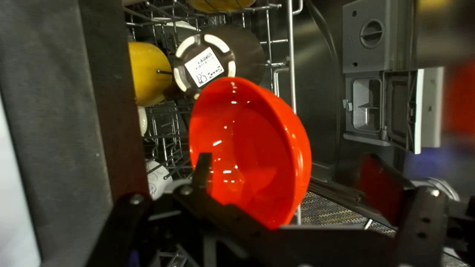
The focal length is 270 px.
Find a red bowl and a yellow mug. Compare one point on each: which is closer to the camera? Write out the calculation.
Red bowl: at (246, 127), depth ≈ 25.0 cm
Yellow mug: at (149, 60), depth ≈ 31.8 cm
Depths: 25.0 < 31.8
Closer: red bowl
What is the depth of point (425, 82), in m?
0.319
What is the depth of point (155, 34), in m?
0.375
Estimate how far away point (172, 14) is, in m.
0.361
